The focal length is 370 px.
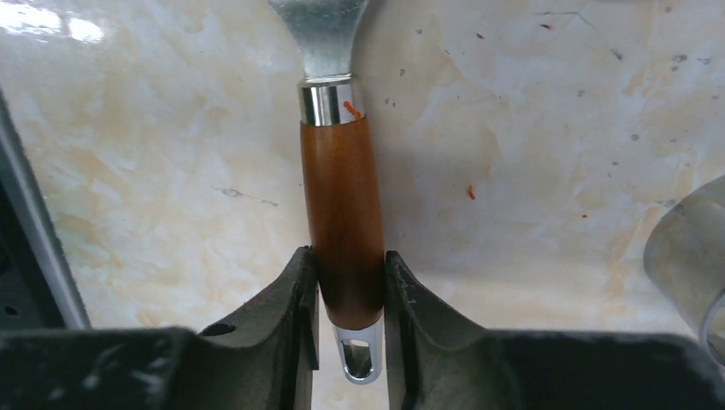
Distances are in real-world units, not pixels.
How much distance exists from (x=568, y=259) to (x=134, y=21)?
0.180 meters

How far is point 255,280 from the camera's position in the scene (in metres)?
0.175

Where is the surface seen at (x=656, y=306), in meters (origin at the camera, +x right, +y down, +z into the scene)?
(0.130, 0.044, 0.161)

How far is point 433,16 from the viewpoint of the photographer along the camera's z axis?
0.108m

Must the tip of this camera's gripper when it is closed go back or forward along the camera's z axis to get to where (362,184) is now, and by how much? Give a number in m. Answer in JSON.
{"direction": "back", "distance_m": 0.028}

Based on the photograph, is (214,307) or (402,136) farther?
(214,307)

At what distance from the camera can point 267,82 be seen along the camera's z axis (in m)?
0.123

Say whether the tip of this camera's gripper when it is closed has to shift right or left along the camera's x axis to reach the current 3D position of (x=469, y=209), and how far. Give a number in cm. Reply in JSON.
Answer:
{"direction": "right", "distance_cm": 4.5}

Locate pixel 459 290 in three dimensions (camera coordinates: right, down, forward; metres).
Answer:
(0.044, 0.038, 0.167)

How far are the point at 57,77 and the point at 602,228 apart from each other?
208 millimetres

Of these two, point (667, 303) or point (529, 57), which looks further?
point (667, 303)

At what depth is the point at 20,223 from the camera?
168 mm

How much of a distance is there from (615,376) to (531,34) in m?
0.104

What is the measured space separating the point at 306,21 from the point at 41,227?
0.159 m

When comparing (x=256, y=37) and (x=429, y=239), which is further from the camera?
(x=429, y=239)

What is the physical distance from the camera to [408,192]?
0.463ft

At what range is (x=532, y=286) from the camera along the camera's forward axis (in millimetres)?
161

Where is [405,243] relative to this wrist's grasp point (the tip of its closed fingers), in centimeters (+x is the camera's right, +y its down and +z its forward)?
(2.2, -0.6, 0.5)

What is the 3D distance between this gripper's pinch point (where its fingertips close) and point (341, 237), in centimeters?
2.6

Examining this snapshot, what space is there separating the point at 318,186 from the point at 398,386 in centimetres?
6.3

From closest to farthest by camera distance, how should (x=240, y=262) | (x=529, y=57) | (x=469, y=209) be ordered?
1. (x=529, y=57)
2. (x=469, y=209)
3. (x=240, y=262)

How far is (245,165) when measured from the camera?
0.141 meters

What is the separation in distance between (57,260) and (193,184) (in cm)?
9.4

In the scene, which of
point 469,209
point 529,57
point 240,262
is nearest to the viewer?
point 529,57

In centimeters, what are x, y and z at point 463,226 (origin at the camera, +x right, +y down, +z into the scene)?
(4.0, 0.8, 14.7)

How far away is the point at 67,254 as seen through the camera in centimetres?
17.6

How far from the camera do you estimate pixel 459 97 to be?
0.120 metres
